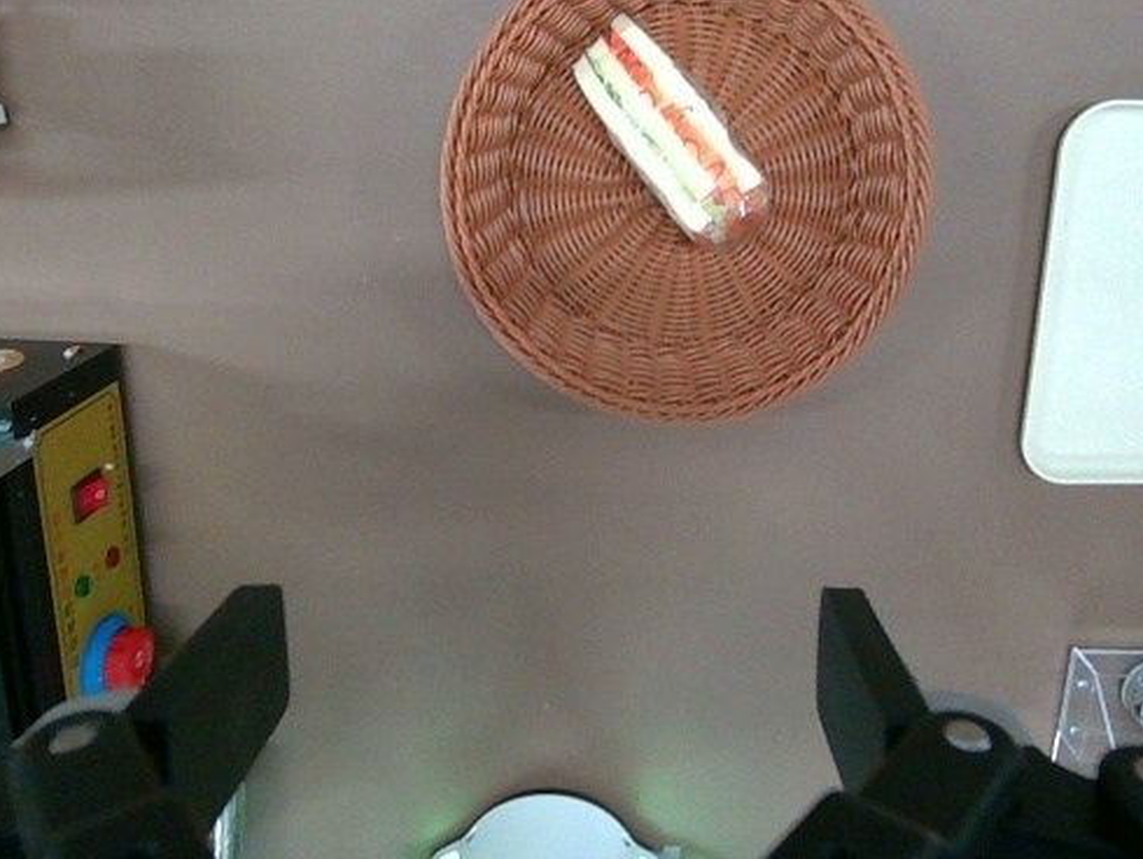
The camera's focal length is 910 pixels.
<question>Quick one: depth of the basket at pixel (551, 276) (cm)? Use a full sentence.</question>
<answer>The camera sees the basket at pixel (551, 276) at a depth of 59.8 centimetres.</answer>
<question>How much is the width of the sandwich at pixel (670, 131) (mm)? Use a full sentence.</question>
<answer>To grasp the sandwich at pixel (670, 131), the gripper must open about 53 millimetres.</answer>
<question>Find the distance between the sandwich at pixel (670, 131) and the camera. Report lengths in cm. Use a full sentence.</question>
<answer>The sandwich at pixel (670, 131) lies at roughly 48.6 centimetres from the camera.</answer>
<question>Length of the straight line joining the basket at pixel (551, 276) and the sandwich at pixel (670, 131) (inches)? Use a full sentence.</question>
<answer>The real-world distance between the basket at pixel (551, 276) and the sandwich at pixel (670, 131) is approximately 6.0 inches.</answer>
